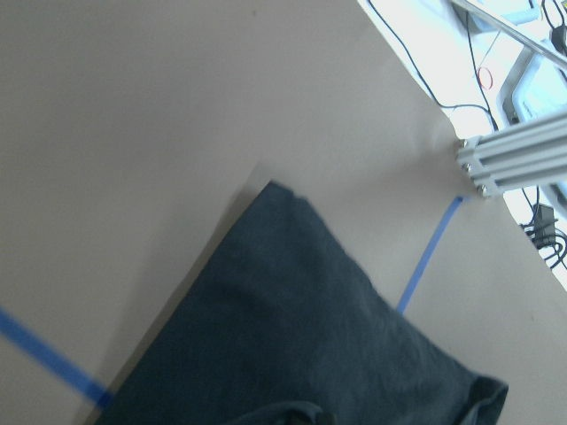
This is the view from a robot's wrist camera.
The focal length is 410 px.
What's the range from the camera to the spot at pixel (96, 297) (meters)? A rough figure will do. Around 0.26 m
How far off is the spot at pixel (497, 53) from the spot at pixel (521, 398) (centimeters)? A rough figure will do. Around 58 cm
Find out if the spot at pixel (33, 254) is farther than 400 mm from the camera No
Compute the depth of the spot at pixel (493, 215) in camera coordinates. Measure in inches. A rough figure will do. Around 19 in
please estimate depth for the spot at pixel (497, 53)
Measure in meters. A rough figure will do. Around 0.74 m
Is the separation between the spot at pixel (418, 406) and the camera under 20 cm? No
